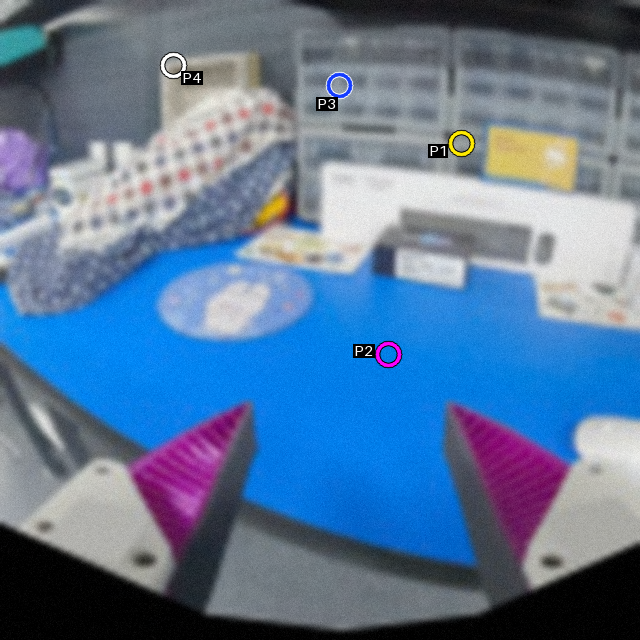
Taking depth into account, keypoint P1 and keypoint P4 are 72.7 centimeters apart.
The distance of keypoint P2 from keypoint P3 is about 49.1 centimeters.
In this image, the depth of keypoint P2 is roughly 47.9 centimeters.
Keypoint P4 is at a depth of 87.0 centimeters.
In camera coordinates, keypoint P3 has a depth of 67.3 centimeters.
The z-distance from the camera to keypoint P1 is 63.2 centimeters.
